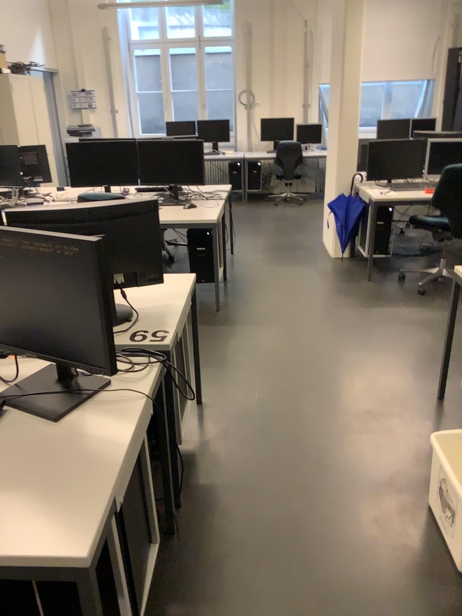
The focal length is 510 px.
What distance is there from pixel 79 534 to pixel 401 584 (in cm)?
121

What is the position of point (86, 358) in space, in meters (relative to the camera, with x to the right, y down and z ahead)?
(-0.37, 0.15, 1.33)

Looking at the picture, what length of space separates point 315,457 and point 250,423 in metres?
0.40

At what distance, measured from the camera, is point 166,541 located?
188 centimetres

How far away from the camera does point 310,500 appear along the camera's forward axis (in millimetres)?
2053

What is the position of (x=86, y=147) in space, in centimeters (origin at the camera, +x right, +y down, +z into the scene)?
(-118, -128, 421)

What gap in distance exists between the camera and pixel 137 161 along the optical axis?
422cm

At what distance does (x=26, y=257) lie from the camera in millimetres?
1330

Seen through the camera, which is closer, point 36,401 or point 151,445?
point 36,401

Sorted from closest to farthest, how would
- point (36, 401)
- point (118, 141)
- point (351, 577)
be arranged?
point (36, 401) → point (351, 577) → point (118, 141)

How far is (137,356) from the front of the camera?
5.61 ft

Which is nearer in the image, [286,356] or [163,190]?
[286,356]

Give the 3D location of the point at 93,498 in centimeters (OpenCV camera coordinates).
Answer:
(-29, 42, 108)

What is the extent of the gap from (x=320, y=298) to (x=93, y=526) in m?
3.35

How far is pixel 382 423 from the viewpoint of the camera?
2518 mm

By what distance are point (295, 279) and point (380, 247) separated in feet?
2.78

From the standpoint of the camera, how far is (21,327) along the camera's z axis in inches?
56.2

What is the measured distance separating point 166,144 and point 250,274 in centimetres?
140

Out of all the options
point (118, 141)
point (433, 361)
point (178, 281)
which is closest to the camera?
point (178, 281)

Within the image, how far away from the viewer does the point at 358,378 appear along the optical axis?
2.95 meters

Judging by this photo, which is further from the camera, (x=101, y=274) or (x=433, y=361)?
(x=433, y=361)

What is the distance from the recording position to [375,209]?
15.2ft

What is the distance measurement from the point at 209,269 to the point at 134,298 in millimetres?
1992
